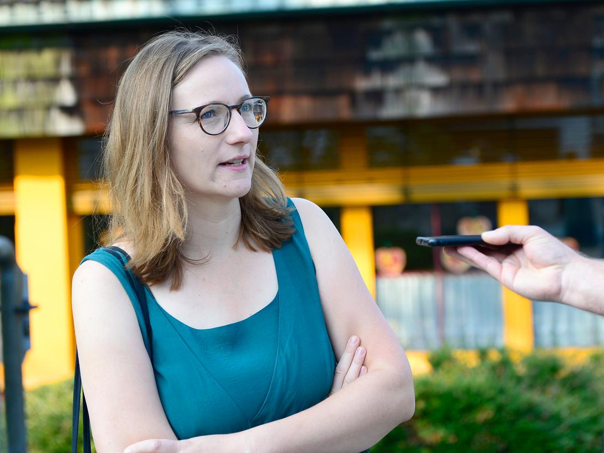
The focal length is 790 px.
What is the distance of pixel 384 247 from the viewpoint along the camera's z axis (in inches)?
223

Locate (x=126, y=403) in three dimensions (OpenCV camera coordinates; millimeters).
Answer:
(-367, 371, 1675)

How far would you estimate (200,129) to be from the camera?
1.85m

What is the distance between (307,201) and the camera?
2.16 meters

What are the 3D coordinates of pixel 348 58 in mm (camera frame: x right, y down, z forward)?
(307, -1116, 5239)

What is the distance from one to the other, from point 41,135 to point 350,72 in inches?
84.1

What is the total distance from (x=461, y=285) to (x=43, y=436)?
3097 mm

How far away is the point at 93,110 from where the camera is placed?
537 centimetres

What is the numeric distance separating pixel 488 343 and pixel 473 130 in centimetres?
151

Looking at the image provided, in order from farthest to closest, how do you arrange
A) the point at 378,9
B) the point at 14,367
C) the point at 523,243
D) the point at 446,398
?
the point at 378,9 > the point at 446,398 > the point at 14,367 > the point at 523,243

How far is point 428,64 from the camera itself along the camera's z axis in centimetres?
520

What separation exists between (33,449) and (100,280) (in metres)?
2.20

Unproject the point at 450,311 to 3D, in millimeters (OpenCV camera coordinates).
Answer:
(1065, 611, 5654)

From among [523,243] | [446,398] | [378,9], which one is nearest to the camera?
[523,243]

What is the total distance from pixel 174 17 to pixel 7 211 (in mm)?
1877

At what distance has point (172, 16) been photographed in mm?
5137

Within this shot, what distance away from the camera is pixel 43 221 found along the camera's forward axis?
18.4 ft

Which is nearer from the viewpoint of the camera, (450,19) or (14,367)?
(14,367)

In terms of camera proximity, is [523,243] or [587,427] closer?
[523,243]

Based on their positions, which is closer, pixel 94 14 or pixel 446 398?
pixel 446 398

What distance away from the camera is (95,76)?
5.37 metres

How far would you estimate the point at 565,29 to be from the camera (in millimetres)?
5118

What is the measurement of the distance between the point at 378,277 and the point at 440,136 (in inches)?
43.1
